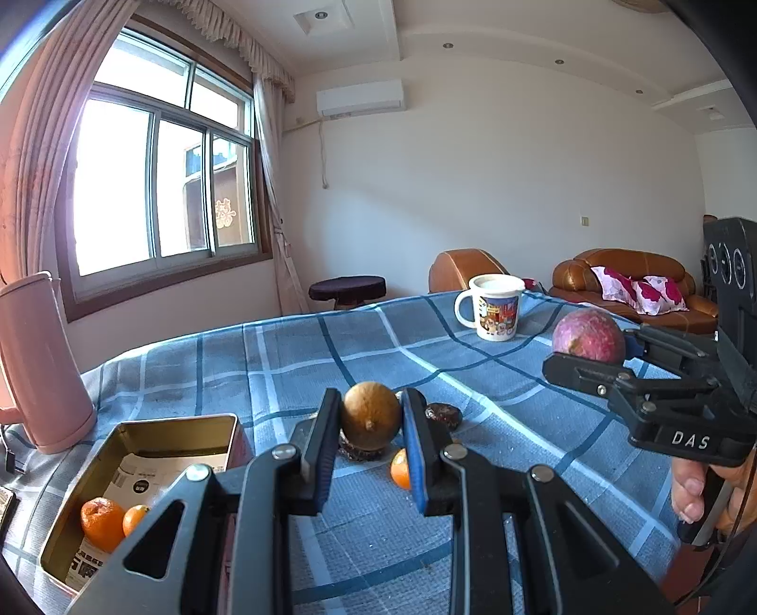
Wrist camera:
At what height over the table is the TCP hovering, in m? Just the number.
0.109

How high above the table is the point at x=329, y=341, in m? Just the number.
0.023

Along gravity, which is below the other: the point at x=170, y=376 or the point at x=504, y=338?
point at x=504, y=338

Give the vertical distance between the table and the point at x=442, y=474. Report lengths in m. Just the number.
0.117

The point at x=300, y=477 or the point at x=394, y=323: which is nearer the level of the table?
point at x=394, y=323

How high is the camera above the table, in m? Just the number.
0.182

